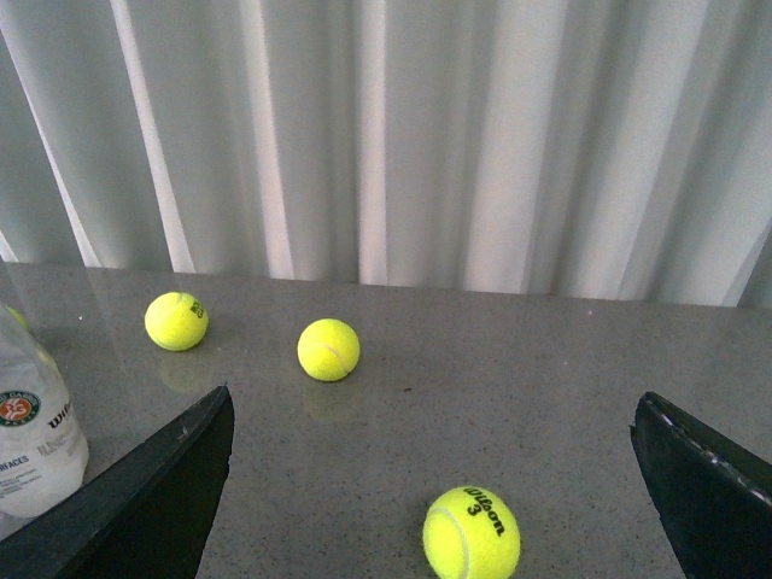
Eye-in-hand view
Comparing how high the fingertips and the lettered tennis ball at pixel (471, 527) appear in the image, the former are higher.
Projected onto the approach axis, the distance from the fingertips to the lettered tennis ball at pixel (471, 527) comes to 116 millimeters.
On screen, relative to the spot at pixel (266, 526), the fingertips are higher.
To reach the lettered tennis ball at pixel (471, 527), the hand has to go right.
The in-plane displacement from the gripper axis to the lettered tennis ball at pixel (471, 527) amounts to 46 millimeters to the right and 214 millimeters down.
